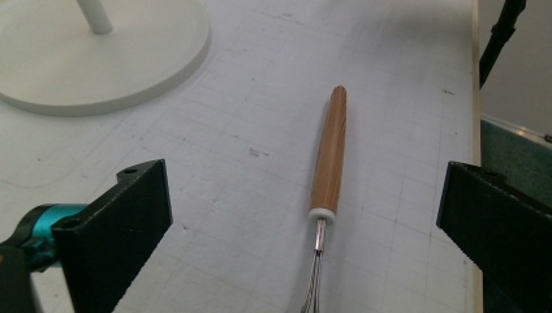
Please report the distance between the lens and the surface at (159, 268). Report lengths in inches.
7 inches.
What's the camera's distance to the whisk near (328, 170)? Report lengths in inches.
7 inches.
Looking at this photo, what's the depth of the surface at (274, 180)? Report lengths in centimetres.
21 centimetres.
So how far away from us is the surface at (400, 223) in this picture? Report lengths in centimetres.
20 centimetres.
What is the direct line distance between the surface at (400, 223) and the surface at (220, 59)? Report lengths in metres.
0.22 metres.
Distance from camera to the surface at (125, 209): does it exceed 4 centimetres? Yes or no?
Yes.
